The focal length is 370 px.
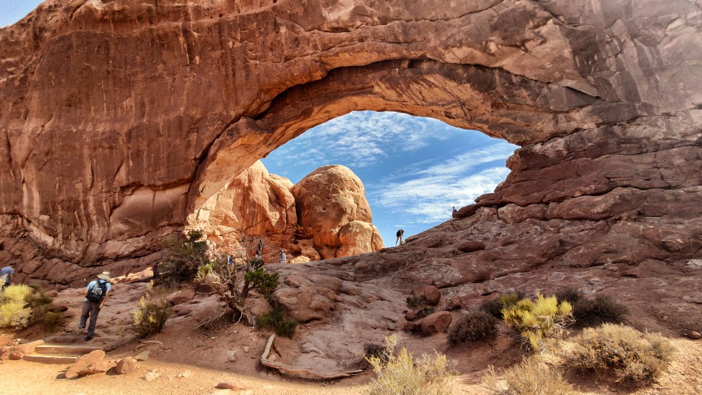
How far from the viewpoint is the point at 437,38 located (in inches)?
600

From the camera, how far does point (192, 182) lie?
17217 mm

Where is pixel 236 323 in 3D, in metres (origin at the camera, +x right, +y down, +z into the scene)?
(-2.81, 3.07, 8.97)

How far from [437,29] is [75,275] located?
60.1 ft

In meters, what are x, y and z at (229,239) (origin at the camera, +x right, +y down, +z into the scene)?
(-8.20, 2.85, 24.83)

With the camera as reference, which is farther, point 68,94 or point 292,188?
point 292,188

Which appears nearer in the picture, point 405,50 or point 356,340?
point 356,340

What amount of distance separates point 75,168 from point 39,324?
10.2 meters

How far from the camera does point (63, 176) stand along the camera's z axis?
16.6 m

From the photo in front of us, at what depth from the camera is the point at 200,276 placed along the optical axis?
9.39 m

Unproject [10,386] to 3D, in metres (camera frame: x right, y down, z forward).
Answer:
(-5.86, 3.25, 6.25)

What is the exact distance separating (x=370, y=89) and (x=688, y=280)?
12.8 meters

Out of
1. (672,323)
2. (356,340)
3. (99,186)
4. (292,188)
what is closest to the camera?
(672,323)

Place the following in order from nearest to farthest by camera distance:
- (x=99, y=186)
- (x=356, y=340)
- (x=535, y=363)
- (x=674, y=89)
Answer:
(x=535, y=363) < (x=356, y=340) < (x=674, y=89) < (x=99, y=186)

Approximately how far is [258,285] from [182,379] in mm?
3247

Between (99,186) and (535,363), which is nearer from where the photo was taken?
(535,363)

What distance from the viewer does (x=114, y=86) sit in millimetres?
17252

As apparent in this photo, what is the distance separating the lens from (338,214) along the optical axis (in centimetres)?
2864

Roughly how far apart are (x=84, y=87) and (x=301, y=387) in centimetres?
1778

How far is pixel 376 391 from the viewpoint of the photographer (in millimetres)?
4995

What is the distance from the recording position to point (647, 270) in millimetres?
9808

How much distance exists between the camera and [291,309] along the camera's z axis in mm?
9792

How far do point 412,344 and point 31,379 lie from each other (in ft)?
24.6
